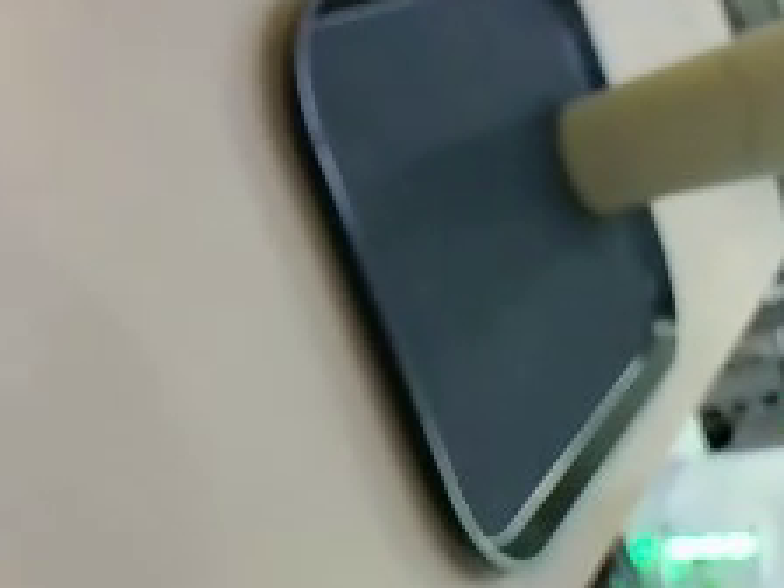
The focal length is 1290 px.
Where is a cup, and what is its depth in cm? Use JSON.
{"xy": [764, 103], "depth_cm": 63.7}
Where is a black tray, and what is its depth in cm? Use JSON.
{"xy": [516, 309], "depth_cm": 61.5}
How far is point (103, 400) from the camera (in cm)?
36.9
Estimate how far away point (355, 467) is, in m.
0.48
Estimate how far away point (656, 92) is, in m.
0.67
